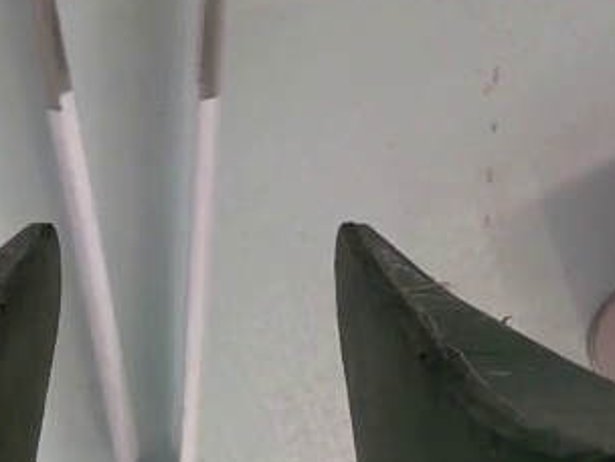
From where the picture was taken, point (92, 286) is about 26 cm away.
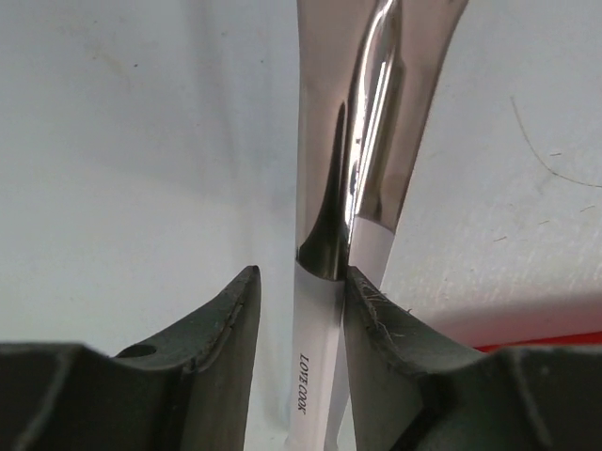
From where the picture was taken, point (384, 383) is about 7 cm away.
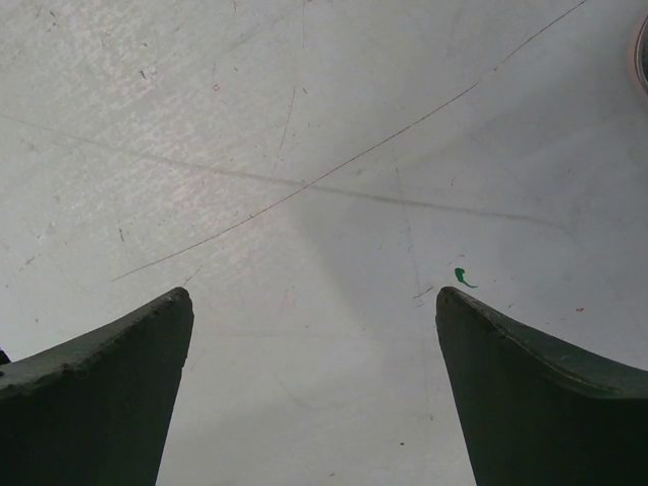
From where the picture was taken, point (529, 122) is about 17 cm away.
